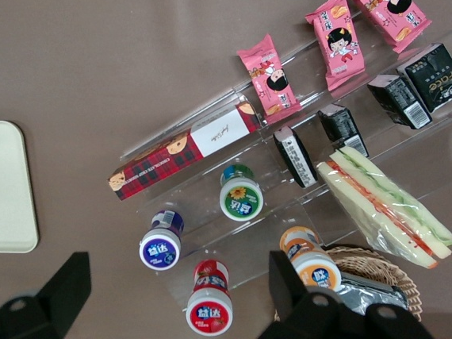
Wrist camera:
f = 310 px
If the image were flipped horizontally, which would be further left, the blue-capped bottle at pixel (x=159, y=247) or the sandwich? the sandwich
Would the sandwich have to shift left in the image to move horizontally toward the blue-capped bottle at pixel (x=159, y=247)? yes
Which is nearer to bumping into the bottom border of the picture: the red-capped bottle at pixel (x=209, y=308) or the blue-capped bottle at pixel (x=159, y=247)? the red-capped bottle
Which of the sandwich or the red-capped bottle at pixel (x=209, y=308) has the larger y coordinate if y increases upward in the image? the sandwich
